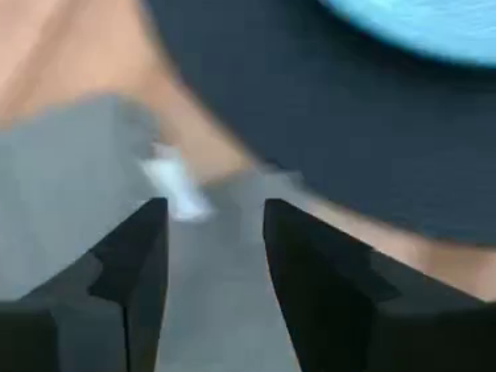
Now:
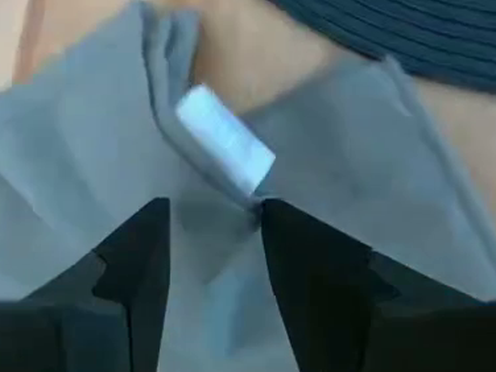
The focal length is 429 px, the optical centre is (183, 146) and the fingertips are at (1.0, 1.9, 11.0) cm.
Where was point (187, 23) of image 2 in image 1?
[146, 118]
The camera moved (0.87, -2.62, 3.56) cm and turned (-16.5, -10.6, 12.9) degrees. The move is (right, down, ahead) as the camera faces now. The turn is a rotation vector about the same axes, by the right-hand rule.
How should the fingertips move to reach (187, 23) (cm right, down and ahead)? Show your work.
Match in image 1: (146, 118)
Lens distortion: small
Corrected for the turn = (146, 118) rotated by (16.5, 10.6, -12.9) degrees = (205, -11)
Parallax in y = -11 − 23 = -34 px
Pixels from centre = -11 − 146 = -157 px
Depth = (focal length × move down − pixels from centre × move ahead) / parallax = (429 × (-2.62) − (-157) × 3.56) / (-34) = (-1123.98 − (-558.92)) / (-34) = -565.06 / (-34) = 16.6 cm
Right of the camera = (x − centre x) × depth / focal length = (187 − 183) × 16.6 / 429 = 0.2 cm
Down from the camera = (y − centre y) × depth / focal length = (23 − 146) × 16.6 / 429 = -4.8 cm
From the fingertips = (right, down, depth) − fingertips = (0.2, -4.8, 16.6) − (1.0, 1.9, 11.0) = (-0.8, -6.7, 5.6) cm
Would closing now pinch that exact spot? no
